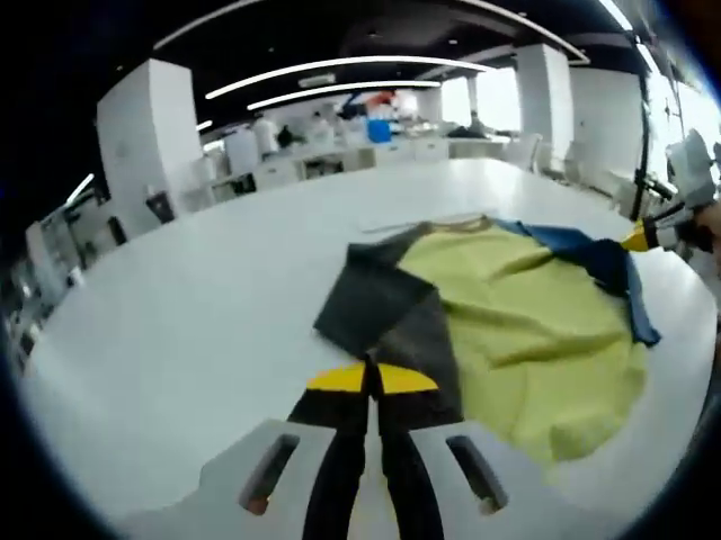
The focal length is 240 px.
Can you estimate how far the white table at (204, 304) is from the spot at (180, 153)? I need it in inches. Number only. 106.5
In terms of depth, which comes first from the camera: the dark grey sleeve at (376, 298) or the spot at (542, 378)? spot at (542, 378)
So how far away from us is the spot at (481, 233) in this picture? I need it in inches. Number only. 13.8
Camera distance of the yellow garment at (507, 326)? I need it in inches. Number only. 7.7
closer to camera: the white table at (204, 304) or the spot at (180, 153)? white table at (204, 304)
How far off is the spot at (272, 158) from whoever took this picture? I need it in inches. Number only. 92.3
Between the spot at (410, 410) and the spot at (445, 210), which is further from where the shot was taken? spot at (445, 210)
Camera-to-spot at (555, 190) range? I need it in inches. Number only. 21.7
